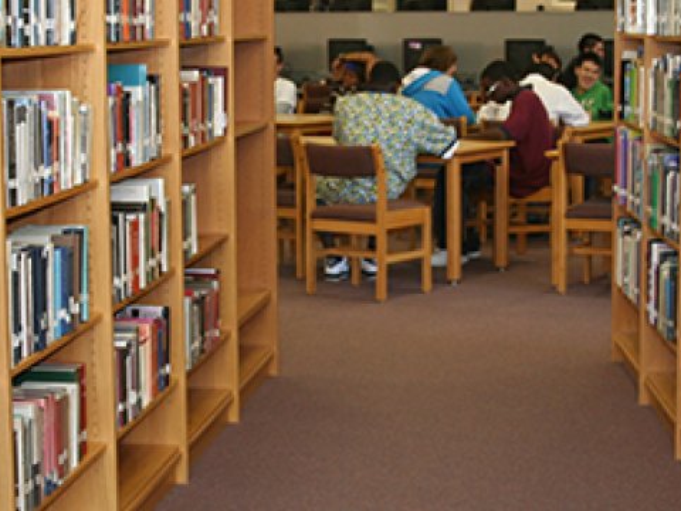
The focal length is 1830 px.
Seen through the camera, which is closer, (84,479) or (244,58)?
(84,479)

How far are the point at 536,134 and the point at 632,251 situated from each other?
325 centimetres

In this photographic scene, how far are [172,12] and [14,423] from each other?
162 cm

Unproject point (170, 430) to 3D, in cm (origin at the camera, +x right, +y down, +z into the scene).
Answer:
(-50, 52, 547)

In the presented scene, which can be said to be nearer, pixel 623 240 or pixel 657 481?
pixel 657 481

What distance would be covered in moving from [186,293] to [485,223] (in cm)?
481

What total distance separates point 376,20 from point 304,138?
24.3ft

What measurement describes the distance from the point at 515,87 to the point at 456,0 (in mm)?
6004

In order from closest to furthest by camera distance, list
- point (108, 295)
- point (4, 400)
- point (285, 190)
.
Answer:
point (4, 400) → point (108, 295) → point (285, 190)

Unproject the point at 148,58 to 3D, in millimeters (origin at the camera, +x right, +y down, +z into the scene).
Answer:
(-559, -572, 5366)

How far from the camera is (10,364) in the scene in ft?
12.9

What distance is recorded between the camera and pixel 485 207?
410 inches

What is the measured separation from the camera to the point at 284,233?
9.60 meters

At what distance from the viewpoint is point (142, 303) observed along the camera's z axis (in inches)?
215

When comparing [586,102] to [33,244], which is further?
[586,102]

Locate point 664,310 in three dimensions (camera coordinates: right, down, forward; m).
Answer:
(1.07, 0.18, 6.01)

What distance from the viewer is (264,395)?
6672mm

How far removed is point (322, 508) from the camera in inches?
202

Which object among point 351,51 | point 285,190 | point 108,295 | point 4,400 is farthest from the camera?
point 351,51

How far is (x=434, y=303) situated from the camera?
868 centimetres

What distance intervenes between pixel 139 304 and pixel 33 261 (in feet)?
4.29

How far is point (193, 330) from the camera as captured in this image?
225 inches

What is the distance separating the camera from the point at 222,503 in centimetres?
524
